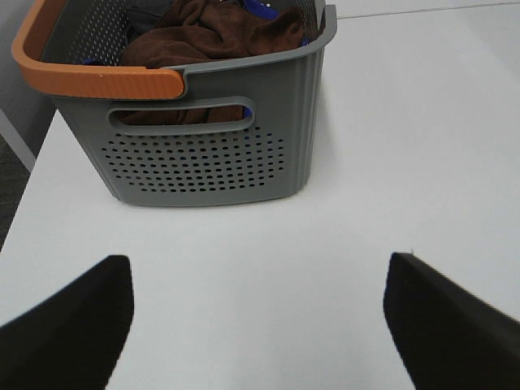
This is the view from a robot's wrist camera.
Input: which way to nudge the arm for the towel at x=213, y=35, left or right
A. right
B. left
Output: B
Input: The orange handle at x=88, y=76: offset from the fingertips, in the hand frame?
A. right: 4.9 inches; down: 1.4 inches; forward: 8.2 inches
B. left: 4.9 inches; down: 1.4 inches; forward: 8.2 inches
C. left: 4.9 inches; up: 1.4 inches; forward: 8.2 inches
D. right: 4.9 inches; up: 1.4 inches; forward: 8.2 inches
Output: C
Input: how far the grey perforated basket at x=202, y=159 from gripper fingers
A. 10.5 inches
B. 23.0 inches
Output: A
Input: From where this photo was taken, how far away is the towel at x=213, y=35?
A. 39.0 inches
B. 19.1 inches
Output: B
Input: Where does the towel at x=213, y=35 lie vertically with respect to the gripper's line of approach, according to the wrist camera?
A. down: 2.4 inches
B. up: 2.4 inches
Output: B
